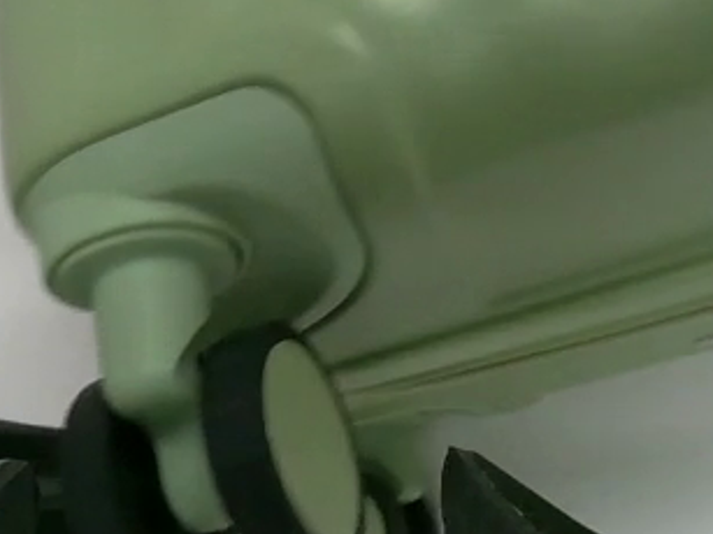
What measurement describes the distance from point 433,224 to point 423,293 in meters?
0.034

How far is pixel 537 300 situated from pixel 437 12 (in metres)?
0.100

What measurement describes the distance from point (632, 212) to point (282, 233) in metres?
0.079

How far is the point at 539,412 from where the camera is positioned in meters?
0.378

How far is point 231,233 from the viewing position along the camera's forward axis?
7.39 inches

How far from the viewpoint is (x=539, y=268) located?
0.227m

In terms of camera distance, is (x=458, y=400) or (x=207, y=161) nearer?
(x=207, y=161)

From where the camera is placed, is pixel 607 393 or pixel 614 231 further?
pixel 607 393

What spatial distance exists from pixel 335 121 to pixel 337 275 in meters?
0.045

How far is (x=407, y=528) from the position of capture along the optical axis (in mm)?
347

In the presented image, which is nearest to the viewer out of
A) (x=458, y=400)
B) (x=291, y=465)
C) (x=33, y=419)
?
(x=291, y=465)

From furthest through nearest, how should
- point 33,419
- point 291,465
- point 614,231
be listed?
point 33,419
point 614,231
point 291,465

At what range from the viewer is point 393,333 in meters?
0.246

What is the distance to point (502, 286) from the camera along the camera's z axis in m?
0.232

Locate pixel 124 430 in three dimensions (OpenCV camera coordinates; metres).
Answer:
(-0.049, 0.034, 0.188)

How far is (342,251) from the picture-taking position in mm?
201

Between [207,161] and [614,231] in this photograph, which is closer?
[207,161]

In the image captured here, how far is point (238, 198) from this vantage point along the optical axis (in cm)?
18.3

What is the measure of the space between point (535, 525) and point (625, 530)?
0.268 m

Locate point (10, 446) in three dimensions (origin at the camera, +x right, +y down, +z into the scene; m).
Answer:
(-0.103, 0.054, 0.262)

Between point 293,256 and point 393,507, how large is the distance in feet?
0.544

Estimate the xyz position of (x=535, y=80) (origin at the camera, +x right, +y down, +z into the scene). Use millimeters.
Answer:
(31, -33, 171)

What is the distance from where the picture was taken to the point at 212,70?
17.4 centimetres
